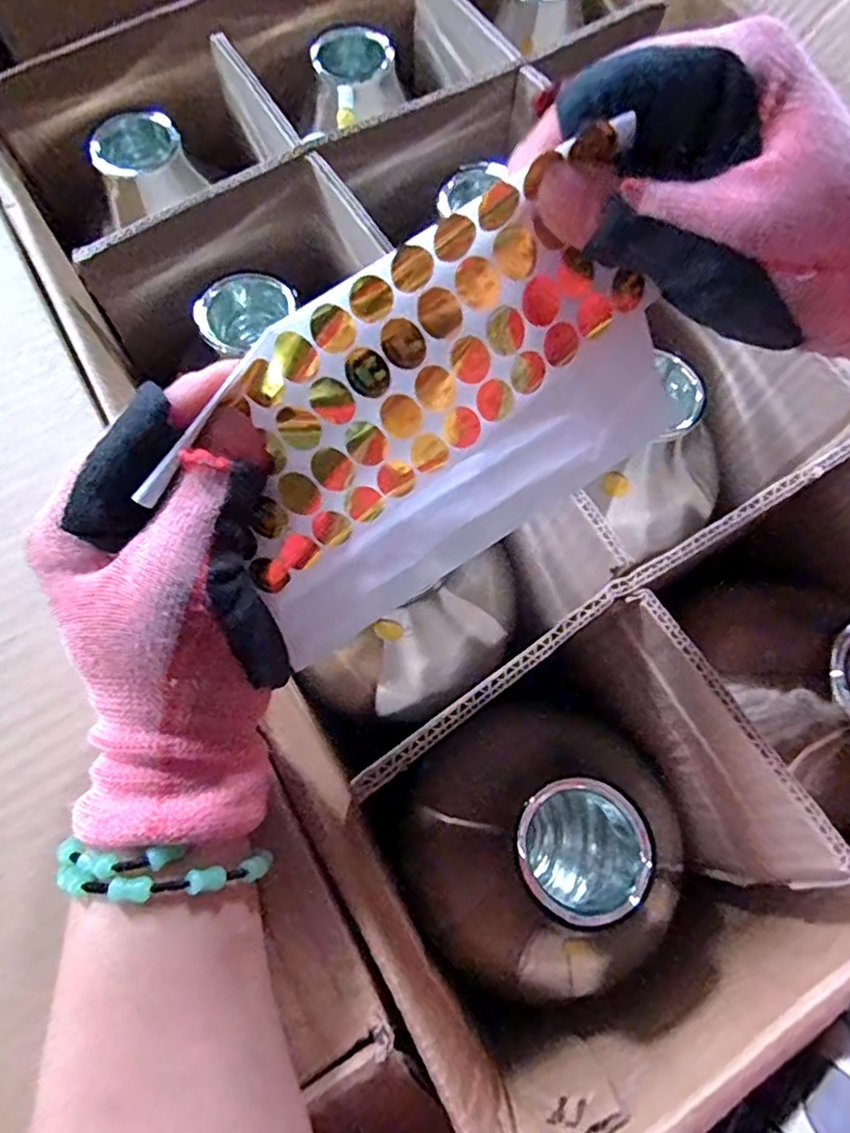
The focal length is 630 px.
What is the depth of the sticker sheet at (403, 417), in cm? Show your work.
Edge pixels: (250, 563), (650, 300)
True size ≈ 14.9 cm
Size in pixels = √((650 − 250)² + (563 − 300)²) = 479 px
Distance = focal length × true size ÷ size in pixels = 630 × 14.9 ÷ 479 = 19.6 cm
